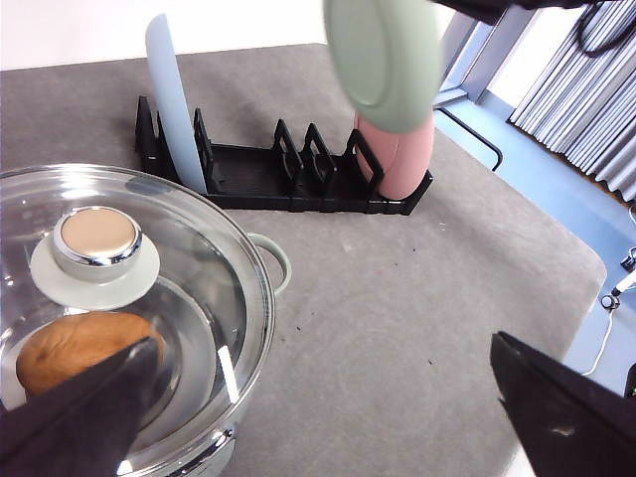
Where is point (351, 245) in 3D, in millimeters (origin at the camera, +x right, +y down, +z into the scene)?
(29, 12, 642)

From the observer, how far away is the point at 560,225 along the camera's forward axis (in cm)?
91.5

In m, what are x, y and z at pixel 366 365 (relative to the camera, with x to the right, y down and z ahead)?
(0.040, 0.144, 0.510)

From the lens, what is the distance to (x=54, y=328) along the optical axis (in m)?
0.316

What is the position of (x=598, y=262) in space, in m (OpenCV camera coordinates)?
(0.511, 0.048, 0.866)

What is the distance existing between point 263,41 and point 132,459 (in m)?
0.921

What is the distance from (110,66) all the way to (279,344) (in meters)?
0.548

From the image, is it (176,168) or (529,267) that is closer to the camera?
(176,168)

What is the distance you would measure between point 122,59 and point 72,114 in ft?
0.637

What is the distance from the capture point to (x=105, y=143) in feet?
1.973

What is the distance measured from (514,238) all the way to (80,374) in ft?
2.709

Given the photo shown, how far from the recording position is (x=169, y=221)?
39.1cm

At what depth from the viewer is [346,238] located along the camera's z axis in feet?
2.124

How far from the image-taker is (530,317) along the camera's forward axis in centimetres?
67.7

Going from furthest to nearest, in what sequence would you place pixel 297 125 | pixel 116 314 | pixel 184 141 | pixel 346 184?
1. pixel 297 125
2. pixel 346 184
3. pixel 184 141
4. pixel 116 314

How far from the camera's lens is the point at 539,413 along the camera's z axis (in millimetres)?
90

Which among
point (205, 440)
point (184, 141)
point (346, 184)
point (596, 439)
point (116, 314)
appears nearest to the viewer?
point (596, 439)

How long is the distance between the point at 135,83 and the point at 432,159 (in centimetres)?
55.6

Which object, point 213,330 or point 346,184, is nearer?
point 213,330

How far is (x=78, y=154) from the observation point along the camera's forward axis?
1.872 feet

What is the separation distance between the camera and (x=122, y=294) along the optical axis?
0.888ft

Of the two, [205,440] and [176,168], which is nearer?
[205,440]

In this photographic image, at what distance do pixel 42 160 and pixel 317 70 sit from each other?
62.7 cm
